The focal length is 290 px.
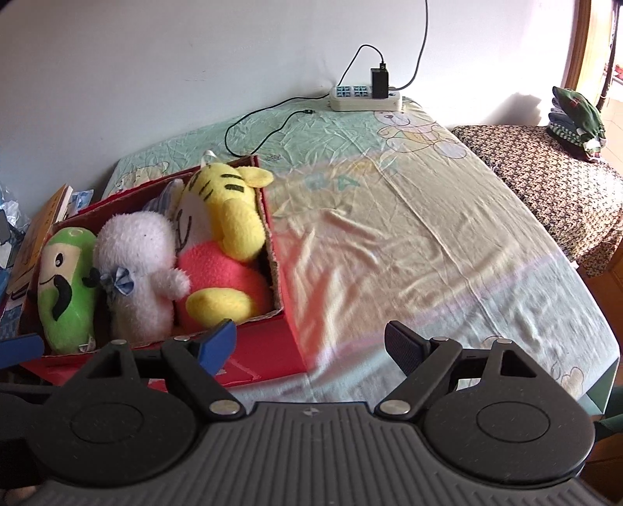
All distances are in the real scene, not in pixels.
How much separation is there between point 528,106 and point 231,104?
1.14 meters

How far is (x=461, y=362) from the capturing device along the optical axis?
8.1 cm

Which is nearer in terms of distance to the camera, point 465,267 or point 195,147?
point 465,267

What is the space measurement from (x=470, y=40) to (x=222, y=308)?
3.183 ft

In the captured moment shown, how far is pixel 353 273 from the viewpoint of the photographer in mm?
344

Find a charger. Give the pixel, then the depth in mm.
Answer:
(380, 83), 548 mm

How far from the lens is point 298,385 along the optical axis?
0.27 m

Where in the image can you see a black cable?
[279,129]

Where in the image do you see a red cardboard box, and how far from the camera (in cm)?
[269,350], 21.3 cm

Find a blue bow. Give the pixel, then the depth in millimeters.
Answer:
[123, 281], 190 millimeters

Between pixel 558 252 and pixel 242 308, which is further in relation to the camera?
pixel 558 252

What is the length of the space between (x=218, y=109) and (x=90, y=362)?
70.4 cm

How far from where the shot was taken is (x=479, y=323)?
283mm

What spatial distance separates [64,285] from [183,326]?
0.369 ft

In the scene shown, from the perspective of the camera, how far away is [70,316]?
0.18 meters

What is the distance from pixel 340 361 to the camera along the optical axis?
0.28m

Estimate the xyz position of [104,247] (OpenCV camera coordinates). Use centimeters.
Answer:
(-16.0, -0.4, 18.3)

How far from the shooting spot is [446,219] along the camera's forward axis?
384 mm

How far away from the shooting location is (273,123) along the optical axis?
0.60m

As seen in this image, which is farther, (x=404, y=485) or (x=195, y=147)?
(x=195, y=147)

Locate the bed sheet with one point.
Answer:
[409,234]

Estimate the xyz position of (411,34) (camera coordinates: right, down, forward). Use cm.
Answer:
(26.5, -58.5, 58.3)
